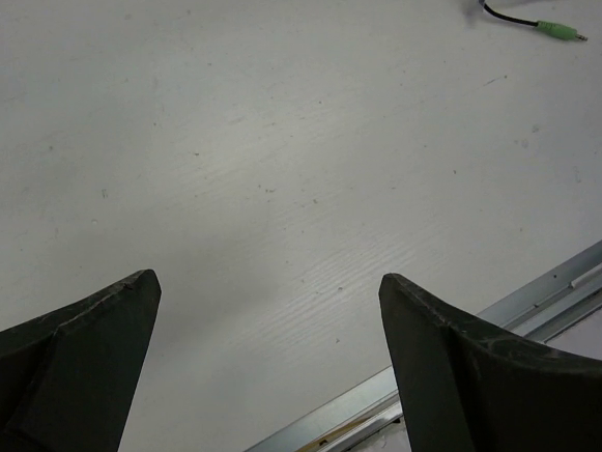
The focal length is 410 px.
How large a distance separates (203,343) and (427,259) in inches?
6.84

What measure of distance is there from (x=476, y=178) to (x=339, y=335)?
0.524 feet

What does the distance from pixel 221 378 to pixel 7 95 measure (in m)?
0.234

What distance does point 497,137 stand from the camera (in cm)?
32.5

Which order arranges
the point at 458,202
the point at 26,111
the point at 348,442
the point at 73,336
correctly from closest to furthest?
the point at 73,336, the point at 26,111, the point at 348,442, the point at 458,202

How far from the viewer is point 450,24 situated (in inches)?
12.66

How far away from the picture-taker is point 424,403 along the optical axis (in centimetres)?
10.4

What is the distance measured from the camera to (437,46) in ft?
1.045

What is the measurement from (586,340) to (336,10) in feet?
1.061

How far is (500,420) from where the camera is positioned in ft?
0.221

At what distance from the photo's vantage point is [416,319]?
11.0 centimetres

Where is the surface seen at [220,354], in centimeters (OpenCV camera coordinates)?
(-5.6, 8.8, 27.5)

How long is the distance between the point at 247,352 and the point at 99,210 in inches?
5.44

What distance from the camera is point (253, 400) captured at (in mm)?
278

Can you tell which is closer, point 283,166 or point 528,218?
point 283,166

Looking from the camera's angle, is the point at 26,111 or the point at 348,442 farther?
the point at 348,442

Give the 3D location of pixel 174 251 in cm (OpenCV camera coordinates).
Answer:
(-8.6, 1.7, 27.2)

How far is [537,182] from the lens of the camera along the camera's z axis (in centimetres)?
33.1

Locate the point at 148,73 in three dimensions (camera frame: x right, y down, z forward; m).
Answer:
(-0.104, -0.104, 0.274)

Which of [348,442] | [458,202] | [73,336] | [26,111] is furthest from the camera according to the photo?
[458,202]

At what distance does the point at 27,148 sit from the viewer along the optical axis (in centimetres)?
25.7

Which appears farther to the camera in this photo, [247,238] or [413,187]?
[413,187]

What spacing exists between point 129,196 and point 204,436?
171 millimetres
